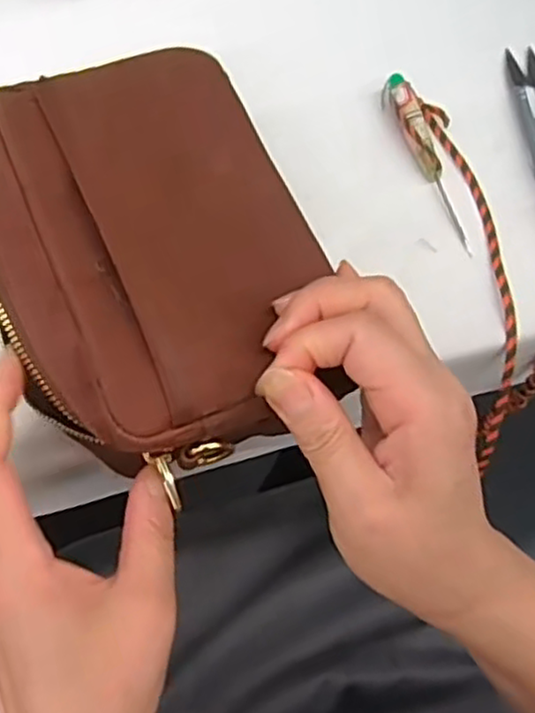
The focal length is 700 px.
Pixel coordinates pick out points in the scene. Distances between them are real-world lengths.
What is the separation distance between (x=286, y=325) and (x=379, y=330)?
0.110ft

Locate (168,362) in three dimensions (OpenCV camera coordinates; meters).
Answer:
(-0.037, 0.002, 0.252)

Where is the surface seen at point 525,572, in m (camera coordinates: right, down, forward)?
(0.096, 0.081, 0.282)

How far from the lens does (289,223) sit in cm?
30.7

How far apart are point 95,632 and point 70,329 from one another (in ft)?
0.345

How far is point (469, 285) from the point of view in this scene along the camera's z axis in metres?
0.379

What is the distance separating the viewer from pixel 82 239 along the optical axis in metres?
0.270

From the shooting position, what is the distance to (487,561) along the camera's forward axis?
261 millimetres

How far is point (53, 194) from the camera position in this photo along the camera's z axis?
27.6 cm

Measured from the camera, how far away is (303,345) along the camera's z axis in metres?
0.254

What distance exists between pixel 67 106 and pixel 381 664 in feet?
1.191

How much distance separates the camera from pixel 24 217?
0.270 meters

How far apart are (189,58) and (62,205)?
116 mm

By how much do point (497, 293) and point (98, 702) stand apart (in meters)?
0.267

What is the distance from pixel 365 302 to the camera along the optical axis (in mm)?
262

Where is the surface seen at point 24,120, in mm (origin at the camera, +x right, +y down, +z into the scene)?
(-106, -102, 289)

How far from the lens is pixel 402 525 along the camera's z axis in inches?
9.52

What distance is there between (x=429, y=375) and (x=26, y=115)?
0.198 m

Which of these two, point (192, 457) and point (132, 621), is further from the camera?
point (192, 457)
